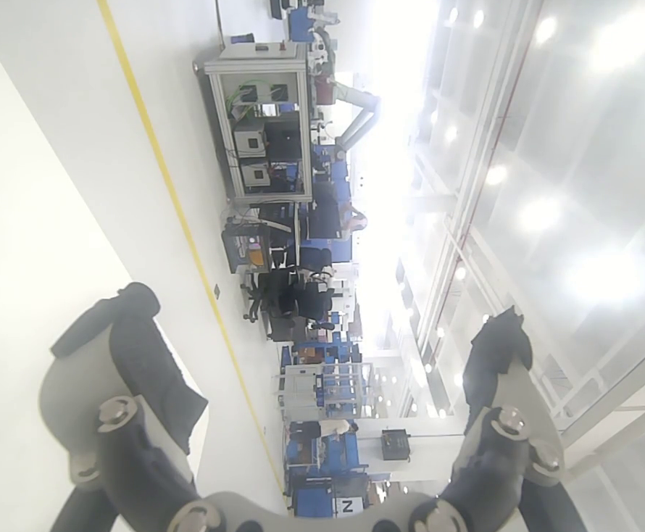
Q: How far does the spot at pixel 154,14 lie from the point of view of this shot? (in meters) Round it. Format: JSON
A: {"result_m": 2.30}
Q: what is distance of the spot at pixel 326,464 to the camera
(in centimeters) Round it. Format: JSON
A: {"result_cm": 543}
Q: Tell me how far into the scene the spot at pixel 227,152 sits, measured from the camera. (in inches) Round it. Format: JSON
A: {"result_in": 127}
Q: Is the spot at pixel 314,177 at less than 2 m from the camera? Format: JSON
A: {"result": false}
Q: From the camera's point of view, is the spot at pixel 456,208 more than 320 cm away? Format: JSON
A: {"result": true}
